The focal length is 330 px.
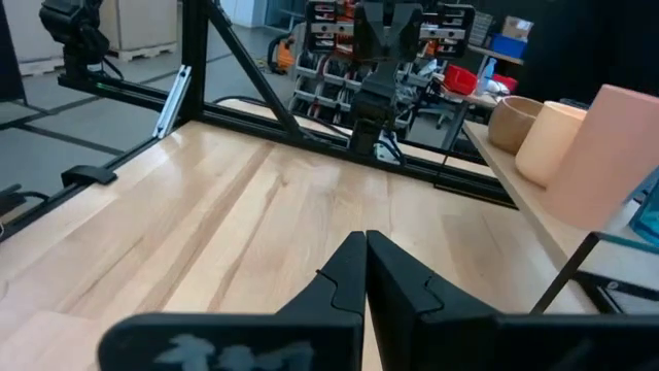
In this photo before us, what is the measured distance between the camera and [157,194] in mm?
458

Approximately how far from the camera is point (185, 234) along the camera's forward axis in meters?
0.41

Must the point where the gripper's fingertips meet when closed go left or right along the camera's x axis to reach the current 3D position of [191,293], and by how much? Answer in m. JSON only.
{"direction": "left", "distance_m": 0.153}

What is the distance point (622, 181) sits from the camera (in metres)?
0.31

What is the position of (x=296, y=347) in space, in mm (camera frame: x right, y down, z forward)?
(-4, 17, 35)

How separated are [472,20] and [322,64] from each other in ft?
6.41

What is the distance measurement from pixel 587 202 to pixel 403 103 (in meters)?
1.93

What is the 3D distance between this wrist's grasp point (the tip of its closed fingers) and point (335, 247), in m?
0.35

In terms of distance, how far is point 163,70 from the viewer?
3.51 meters

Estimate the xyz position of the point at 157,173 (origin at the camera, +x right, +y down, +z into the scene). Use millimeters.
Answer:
(-261, -21, 499)

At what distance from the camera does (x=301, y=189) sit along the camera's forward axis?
55.7cm

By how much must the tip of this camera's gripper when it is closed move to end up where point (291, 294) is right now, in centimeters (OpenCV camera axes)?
(-5.3, 9.9, 25.8)

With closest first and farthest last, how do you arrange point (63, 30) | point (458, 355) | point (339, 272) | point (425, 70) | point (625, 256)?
point (458, 355) < point (339, 272) < point (625, 256) < point (63, 30) < point (425, 70)

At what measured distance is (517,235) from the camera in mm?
595

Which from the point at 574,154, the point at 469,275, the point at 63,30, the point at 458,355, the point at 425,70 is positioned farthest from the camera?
the point at 425,70

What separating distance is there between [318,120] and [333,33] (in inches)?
17.84

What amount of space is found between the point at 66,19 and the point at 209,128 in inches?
12.17

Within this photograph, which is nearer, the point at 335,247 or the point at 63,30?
the point at 335,247

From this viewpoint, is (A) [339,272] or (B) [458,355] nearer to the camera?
(B) [458,355]

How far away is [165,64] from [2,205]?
12.932 ft

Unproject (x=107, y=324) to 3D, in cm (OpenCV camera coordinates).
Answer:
(-19.6, 12.0, 29.0)

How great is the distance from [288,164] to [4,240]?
0.39m

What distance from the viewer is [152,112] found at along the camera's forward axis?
2619mm

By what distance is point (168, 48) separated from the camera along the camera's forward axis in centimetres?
388.1

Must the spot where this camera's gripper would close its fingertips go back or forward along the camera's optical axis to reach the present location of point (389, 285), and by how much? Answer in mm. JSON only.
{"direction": "back", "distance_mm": 35}

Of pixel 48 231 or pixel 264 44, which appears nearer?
pixel 48 231

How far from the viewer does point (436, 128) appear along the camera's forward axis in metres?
3.72
